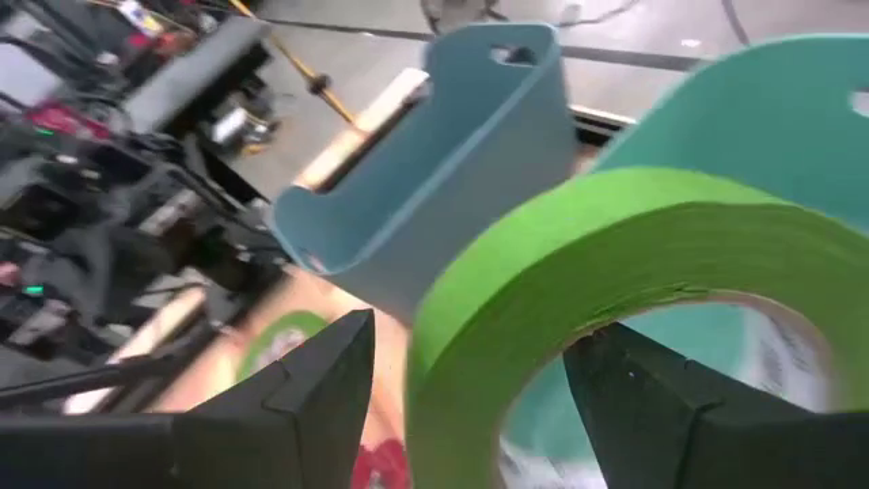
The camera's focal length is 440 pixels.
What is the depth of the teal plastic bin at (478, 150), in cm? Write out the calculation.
True span ≈ 23.9 cm
Opposite edges: (330, 280), (559, 51)
Span in pixels = √((559 − 330)² + (280 − 51)²) = 324 px
Distance from the camera = focal length × true span ÷ span in pixels = 440 × 23.9 ÷ 324 = 32.5 cm
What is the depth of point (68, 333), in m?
0.341
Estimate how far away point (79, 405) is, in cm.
63.2
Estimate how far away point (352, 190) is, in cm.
46.9
